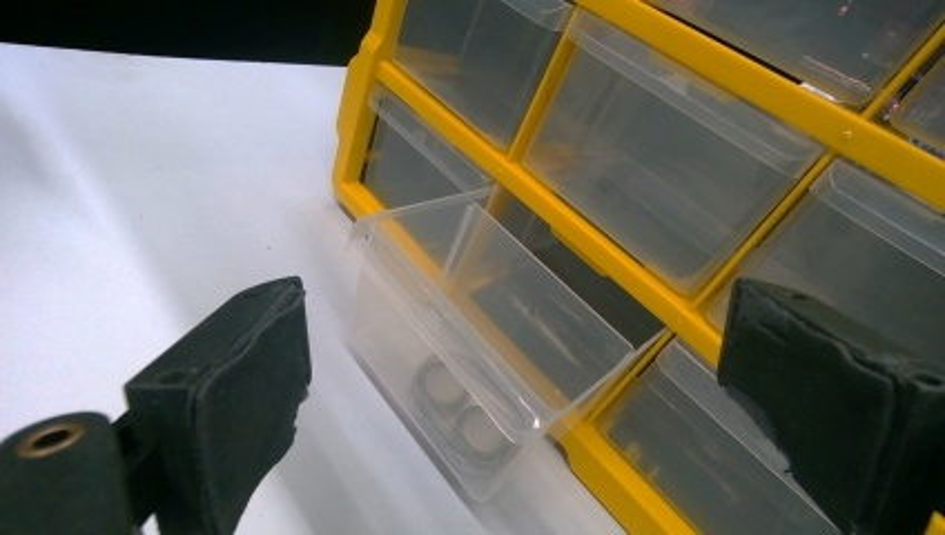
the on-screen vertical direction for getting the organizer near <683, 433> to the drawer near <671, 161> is up
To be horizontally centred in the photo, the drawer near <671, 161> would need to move left.
